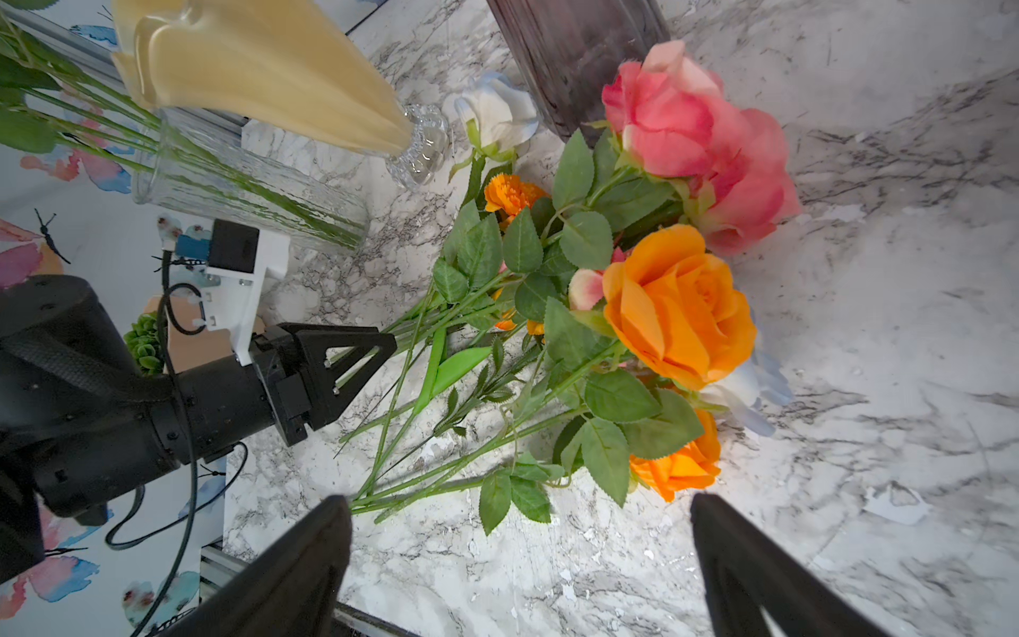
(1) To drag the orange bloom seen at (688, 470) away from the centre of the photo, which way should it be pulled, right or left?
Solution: right
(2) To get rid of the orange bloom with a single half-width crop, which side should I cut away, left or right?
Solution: right
